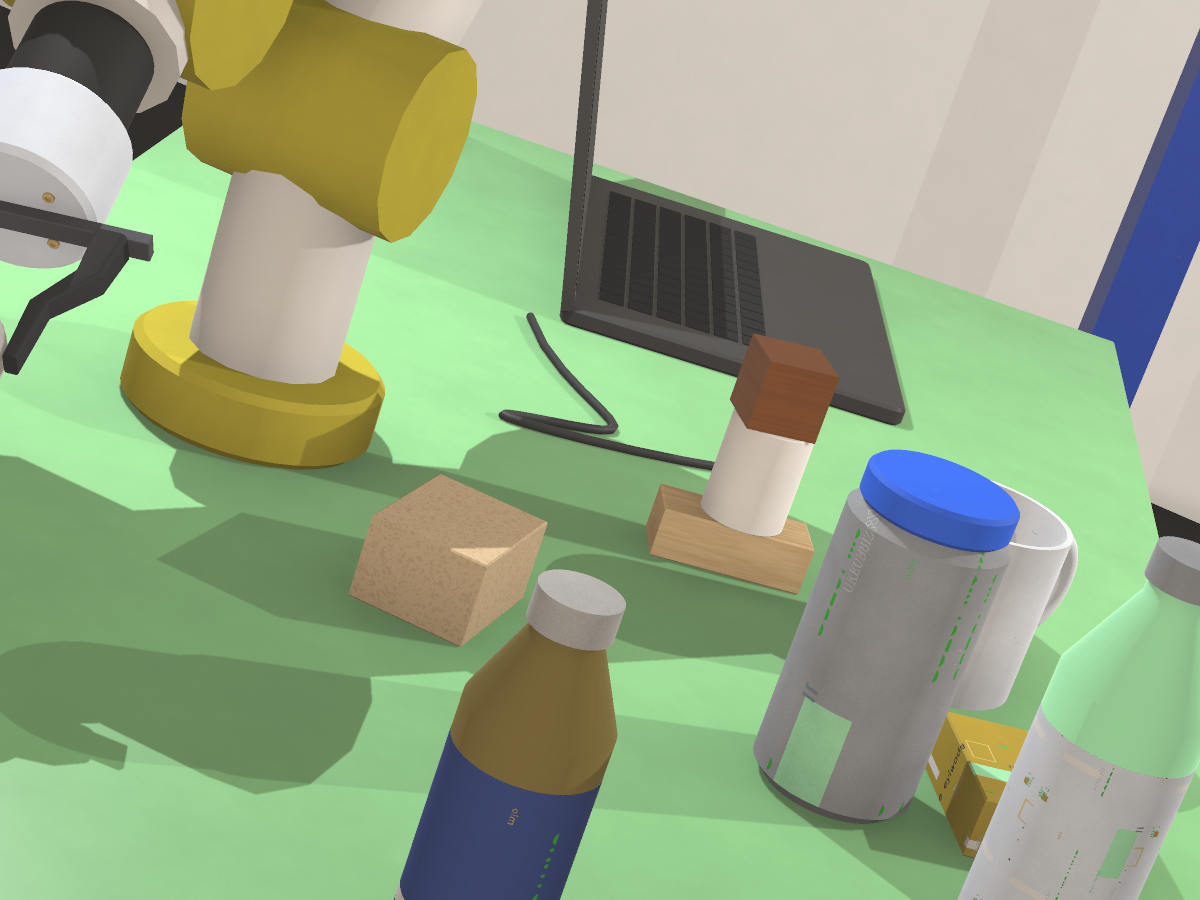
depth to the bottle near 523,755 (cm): 81
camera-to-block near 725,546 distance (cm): 126
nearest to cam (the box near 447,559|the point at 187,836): point at 187,836
